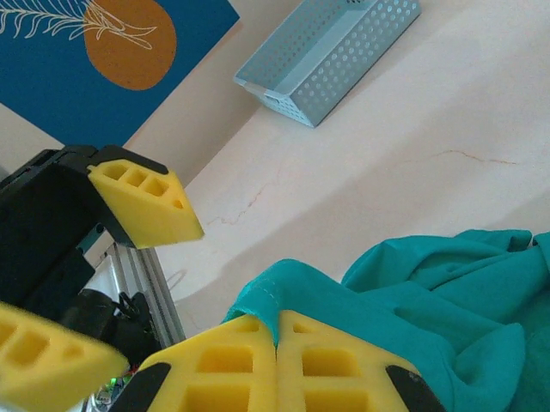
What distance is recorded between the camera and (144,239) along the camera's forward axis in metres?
0.194

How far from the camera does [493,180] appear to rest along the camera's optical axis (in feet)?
1.109

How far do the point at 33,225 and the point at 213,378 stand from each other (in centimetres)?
15.1

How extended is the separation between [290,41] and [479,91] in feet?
1.265

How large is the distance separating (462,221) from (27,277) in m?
0.354

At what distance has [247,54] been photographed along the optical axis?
70.9cm

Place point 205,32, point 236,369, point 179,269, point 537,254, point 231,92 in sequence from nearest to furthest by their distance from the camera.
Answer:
point 236,369
point 537,254
point 179,269
point 205,32
point 231,92

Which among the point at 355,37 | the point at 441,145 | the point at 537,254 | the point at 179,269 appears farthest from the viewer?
the point at 179,269

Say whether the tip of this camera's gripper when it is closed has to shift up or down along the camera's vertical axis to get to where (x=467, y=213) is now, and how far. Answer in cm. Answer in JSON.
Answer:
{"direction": "up", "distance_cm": 2.6}

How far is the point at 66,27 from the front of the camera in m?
0.543

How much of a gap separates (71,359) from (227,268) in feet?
1.258

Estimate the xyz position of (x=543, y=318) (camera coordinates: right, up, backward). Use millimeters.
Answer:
(191, -80, -236)

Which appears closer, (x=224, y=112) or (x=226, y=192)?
(x=226, y=192)

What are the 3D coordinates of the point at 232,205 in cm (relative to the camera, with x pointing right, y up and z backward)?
(-6.9, 0.1, -57.1)

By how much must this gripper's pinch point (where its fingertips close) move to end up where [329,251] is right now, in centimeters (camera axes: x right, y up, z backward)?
(6.6, -2.1, -31.4)

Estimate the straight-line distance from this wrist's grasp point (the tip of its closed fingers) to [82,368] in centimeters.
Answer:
7.3

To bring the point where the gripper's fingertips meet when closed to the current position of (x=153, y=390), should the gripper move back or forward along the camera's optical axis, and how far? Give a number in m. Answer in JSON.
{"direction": "back", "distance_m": 0.038}

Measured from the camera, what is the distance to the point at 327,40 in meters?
0.672

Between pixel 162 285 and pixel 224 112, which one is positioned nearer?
pixel 162 285

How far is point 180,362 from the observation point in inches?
2.52

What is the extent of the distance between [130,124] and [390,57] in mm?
487

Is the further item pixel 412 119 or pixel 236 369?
pixel 412 119

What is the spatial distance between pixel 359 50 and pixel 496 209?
324 millimetres

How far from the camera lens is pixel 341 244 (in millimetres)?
403

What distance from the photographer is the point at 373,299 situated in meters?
0.250

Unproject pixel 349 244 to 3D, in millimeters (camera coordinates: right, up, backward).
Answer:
(89, -45, -397)

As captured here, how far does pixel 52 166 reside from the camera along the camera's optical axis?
17.1 centimetres
